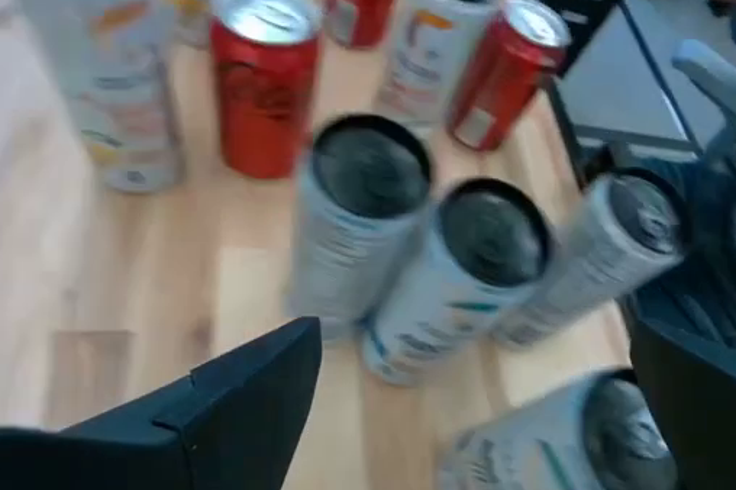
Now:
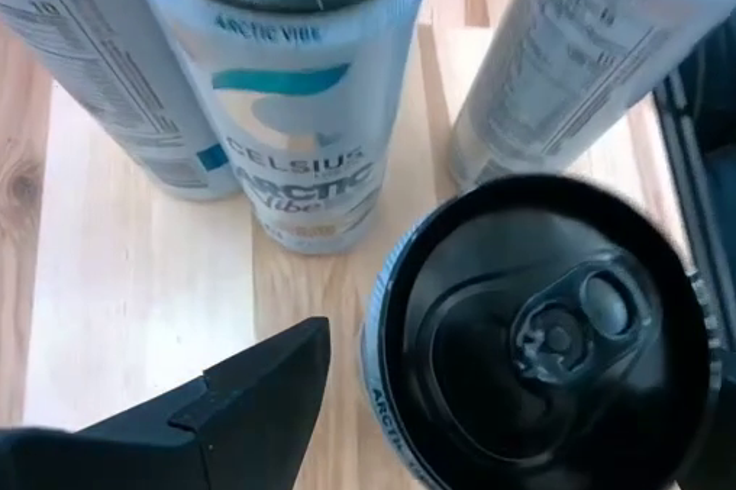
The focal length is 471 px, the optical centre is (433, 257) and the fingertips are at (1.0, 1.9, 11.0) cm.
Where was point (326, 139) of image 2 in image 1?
[466, 327]
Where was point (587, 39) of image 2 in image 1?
[598, 272]
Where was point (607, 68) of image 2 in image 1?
[605, 285]
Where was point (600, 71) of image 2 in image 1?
[602, 286]
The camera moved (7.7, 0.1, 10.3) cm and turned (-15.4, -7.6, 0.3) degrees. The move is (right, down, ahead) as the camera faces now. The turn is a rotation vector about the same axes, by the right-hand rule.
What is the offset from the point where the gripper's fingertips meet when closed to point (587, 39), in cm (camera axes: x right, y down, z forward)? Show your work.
Same point in image 1: (598, 272)
Lens distortion: small
Without the rotation = (598, 272) rotated by (15.4, 7.6, -0.3) degrees = (678, 139)
Shift in y = 139 - 39 = 100 px
Pixels from centre = 139 - 257 = -118 px
Depth = (focal length × move down - pixels from centre × move ahead) / shift = (471 × 0.1 - (-118) × 10.3) / 100 = (47.1 - (-1215.4)) / 100 = 1262.5 / 100 = 12.6 cm
Right of the camera = (x - centre x) × depth / focal length = (587 - 433) × 12.6 / 471 = 4.1 cm
Down from the camera = (y - centre y) × depth / focal length = (39 - 257) × 12.6 / 471 = -5.8 cm
Offset = (right, down, depth) - fingertips = (4.1, -5.8, 12.6) - (1.0, 1.9, 11.0) = (3.1, -7.7, 1.6) cm
Between the fingers? no
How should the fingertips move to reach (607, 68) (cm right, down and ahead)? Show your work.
Same point in image 1: (605, 285)
Lens distortion: small
Without the rotation = (605, 285) rotated by (15.4, 7.6, -0.3) degrees = (685, 153)
Shift in y = 153 - 68 = 85 px
Pixels from centre = 153 - 257 = -104 px
Depth = (focal length × move down - pixels from centre × move ahead) / shift = (471 × 0.1 - (-104) × 10.3) / 85 = (47.1 - (-1071.2)) / 85 = 1118.3 / 85 = 13.2 cm
Right of the camera = (x - centre x) × depth / focal length = (607 - 433) × 13.2 / 471 = 4.9 cm
Down from the camera = (y - centre y) × depth / focal length = (68 - 257) × 13.2 / 471 = -5.3 cm
Offset = (right, down, depth) - fingertips = (4.9, -5.3, 13.2) - (1.0, 1.9, 11.0) = (3.9, -7.2, 2.2) cm
Between the fingers? no
